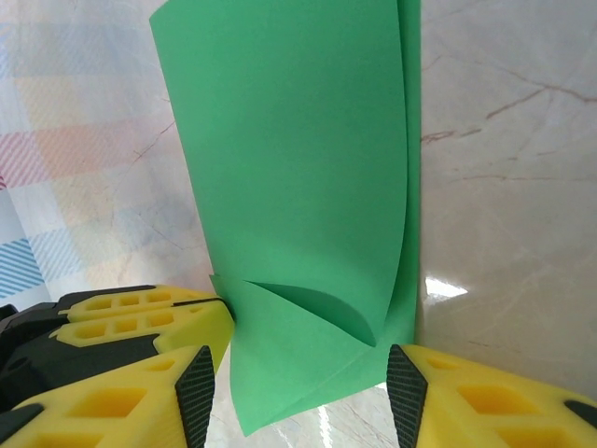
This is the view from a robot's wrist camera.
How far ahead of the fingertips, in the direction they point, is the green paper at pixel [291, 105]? The green paper at pixel [291, 105] is 3.7 centimetres ahead.
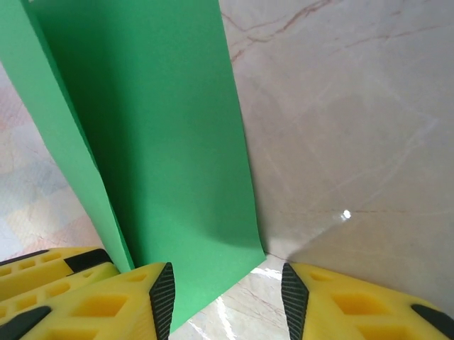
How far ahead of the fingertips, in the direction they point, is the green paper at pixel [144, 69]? The green paper at pixel [144, 69] is 2.7 centimetres ahead.
